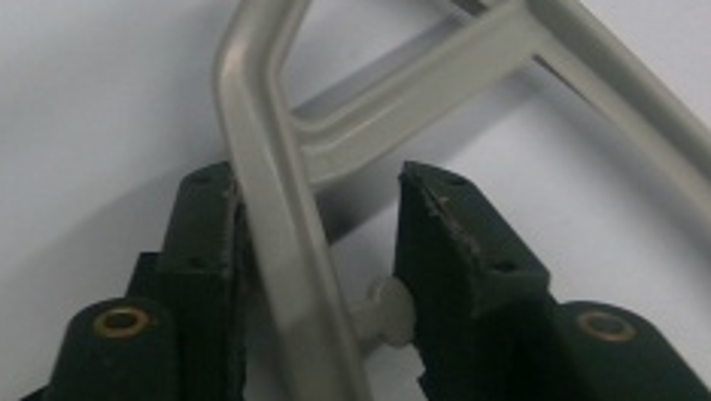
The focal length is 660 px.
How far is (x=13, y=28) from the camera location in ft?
0.402

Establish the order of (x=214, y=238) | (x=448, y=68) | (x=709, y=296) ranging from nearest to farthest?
(x=214, y=238) → (x=448, y=68) → (x=709, y=296)

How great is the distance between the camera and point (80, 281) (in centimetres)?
11.1

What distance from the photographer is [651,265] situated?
127mm

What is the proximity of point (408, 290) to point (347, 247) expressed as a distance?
12 millimetres

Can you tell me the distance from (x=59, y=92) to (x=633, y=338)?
0.340 feet

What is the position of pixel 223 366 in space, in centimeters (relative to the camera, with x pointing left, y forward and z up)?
(1.5, 7.4, -1.9)

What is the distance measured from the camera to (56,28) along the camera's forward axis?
0.124 m

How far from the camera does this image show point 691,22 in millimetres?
143

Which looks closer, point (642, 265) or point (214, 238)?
point (214, 238)

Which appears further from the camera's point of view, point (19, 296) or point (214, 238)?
point (19, 296)

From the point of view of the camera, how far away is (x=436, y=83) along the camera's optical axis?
10.2 centimetres

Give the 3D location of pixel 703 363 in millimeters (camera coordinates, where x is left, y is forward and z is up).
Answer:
(-58, 120, -27)

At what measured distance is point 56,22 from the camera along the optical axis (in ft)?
0.407

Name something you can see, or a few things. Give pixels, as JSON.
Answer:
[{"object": "hanger", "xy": [274, 208]}]

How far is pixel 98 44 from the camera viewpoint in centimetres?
12.4

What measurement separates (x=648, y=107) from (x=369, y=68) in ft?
0.159
